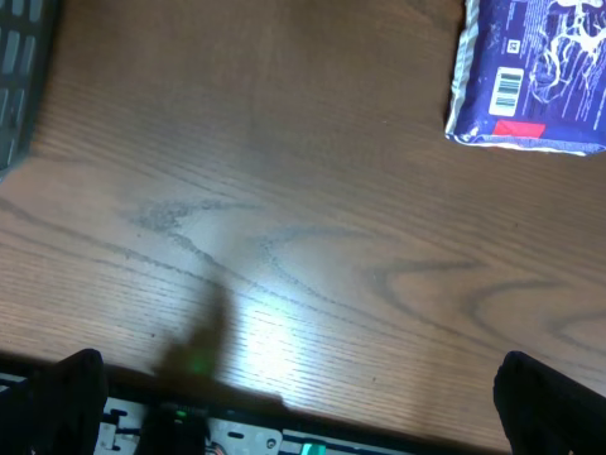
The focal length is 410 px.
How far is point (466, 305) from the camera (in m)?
0.400
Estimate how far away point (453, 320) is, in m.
0.403
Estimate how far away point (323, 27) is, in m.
0.328
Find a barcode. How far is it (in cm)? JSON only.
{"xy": [510, 75], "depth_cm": 29.1}
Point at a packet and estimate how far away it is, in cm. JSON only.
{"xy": [549, 63], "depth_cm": 28.9}
